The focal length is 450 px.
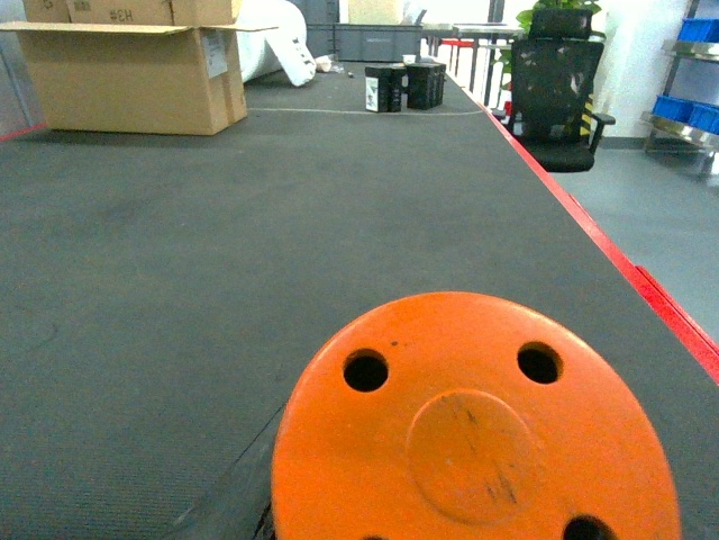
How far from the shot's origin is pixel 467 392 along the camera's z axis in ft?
0.24

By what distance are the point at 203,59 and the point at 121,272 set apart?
737 millimetres

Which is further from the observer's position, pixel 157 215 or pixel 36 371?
pixel 157 215

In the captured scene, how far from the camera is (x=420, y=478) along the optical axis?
0.223 ft

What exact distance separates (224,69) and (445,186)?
721 millimetres

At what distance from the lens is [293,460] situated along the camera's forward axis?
0.229ft

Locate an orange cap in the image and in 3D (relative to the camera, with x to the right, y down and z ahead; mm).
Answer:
(478,432), at (17, 24, 71)

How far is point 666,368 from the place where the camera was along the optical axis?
431 mm

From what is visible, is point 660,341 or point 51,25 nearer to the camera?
point 660,341

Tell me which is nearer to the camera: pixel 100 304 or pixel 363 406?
pixel 363 406

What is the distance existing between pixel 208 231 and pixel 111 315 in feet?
0.74

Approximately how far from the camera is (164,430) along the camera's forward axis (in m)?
0.36

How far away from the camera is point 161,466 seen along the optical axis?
332 mm

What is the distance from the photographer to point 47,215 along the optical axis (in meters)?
0.72

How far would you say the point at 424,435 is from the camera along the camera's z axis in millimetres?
71

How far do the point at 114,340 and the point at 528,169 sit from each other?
0.85 meters

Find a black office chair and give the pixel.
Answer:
[561, 95]

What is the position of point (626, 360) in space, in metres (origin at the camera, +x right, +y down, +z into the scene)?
(0.253, 0.078, 0.440)

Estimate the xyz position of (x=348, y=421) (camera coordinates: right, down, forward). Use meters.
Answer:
(-0.003, 0.023, 0.073)
